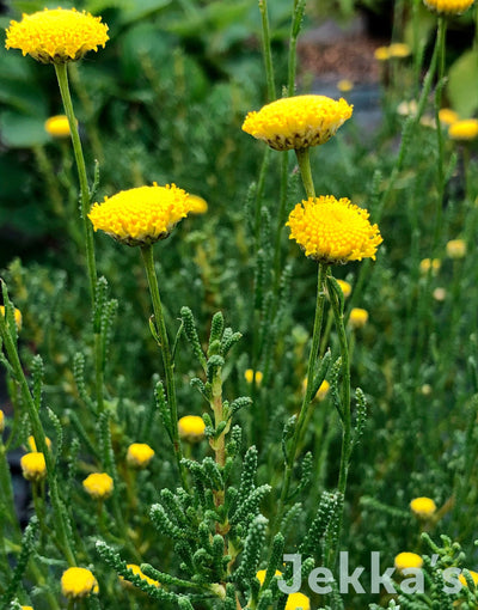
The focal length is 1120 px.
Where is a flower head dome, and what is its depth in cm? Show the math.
Position in the image: (298, 121)
Edge pixels: (243, 129), (351, 111)
Span in the image = √((351 - 243)² + (129 - 111)²) = 109 px
True span ≈ 1.7 cm
Distance = focal length · true span / span in the image = 1120 · 1.7 / 109 = 17.5 cm
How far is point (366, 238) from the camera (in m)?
0.170
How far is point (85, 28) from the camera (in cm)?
18.8
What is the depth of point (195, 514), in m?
0.179
